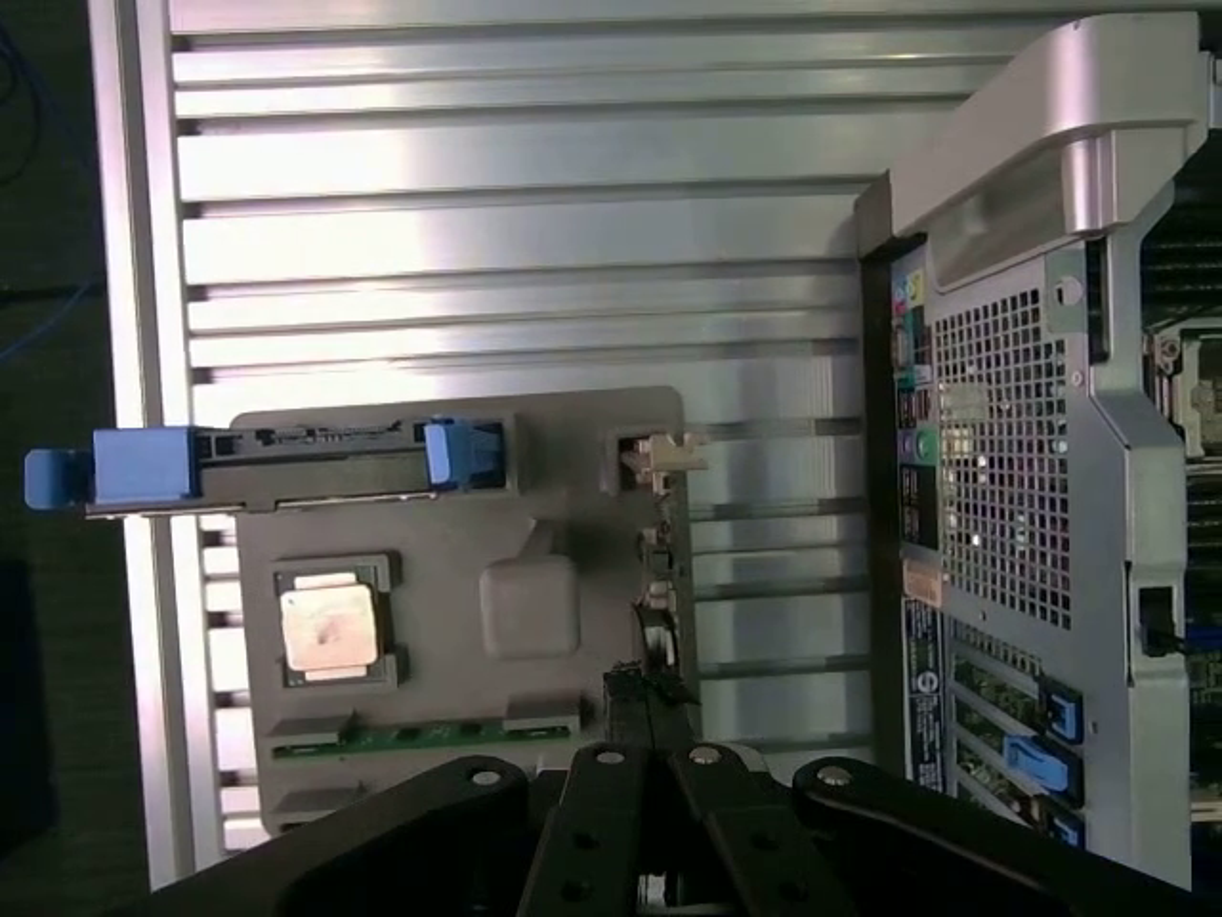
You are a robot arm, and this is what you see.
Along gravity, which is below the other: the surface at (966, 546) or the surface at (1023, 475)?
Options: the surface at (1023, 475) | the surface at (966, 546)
the surface at (966, 546)
